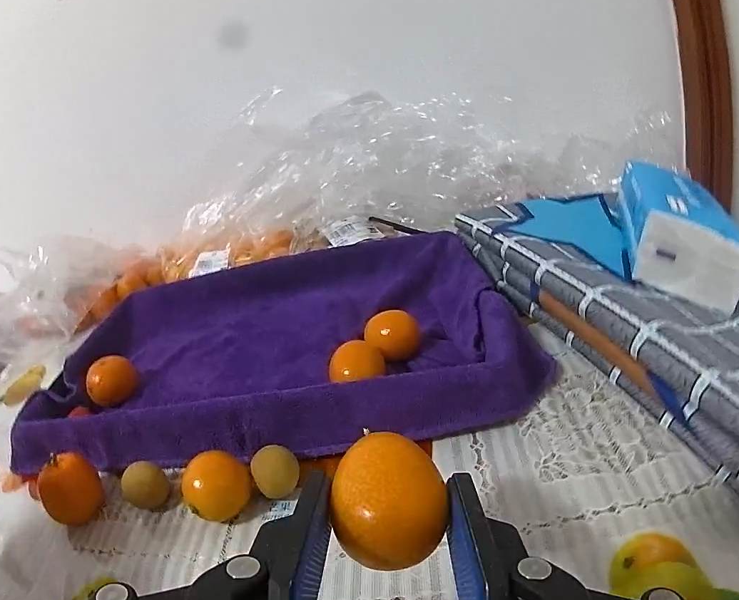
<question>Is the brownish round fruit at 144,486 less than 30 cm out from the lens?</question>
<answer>yep</answer>
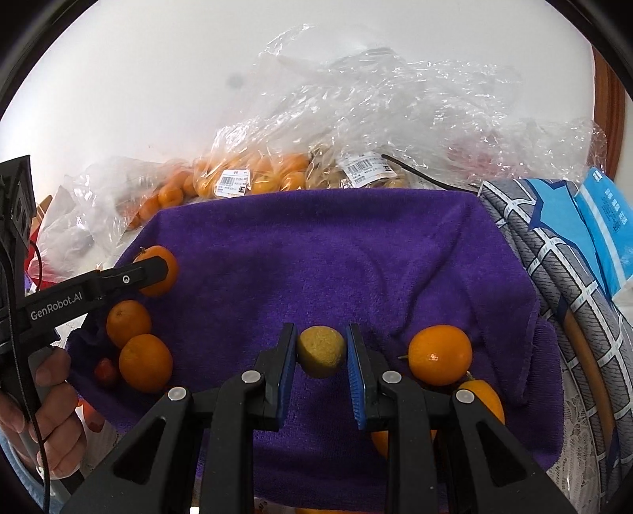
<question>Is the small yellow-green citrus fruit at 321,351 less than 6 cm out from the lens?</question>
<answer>nope</answer>
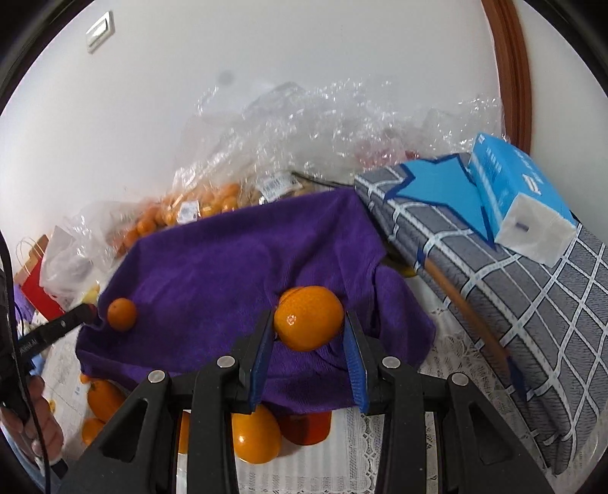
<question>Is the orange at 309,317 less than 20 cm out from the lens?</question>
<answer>yep</answer>
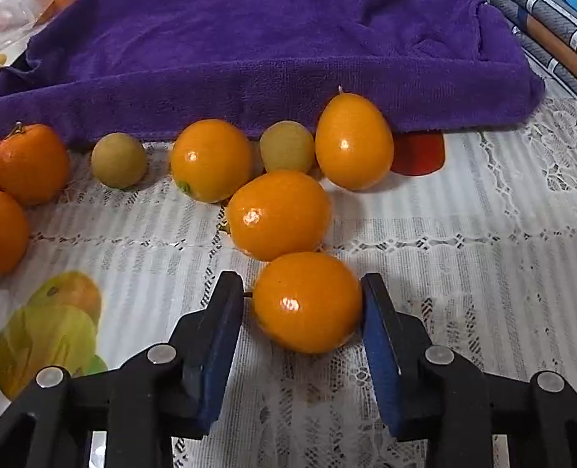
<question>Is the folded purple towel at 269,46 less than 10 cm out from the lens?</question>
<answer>nope</answer>
